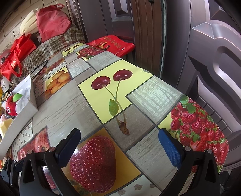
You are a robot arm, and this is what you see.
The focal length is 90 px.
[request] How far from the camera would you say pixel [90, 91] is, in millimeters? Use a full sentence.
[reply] Along the camera's viewing axis, pixel [90, 91] is 171 mm out.
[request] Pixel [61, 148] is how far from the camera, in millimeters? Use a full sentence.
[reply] The depth of pixel [61, 148] is 63 mm.
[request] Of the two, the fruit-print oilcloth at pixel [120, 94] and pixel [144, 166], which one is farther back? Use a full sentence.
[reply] Of the two, the fruit-print oilcloth at pixel [120, 94] and pixel [144, 166], the farther is the fruit-print oilcloth at pixel [120, 94].
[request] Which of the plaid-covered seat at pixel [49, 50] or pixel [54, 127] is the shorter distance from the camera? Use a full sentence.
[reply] Between pixel [54, 127] and the plaid-covered seat at pixel [49, 50], the nearer to the camera turns out to be pixel [54, 127].
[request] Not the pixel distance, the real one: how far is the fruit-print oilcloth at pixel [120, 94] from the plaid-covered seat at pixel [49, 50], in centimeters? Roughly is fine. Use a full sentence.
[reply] In the real scene, the fruit-print oilcloth at pixel [120, 94] and the plaid-covered seat at pixel [49, 50] are separated by 70 cm, point to point.
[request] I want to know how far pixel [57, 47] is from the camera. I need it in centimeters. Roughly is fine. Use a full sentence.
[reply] From the lens, pixel [57, 47] is about 47 cm away.
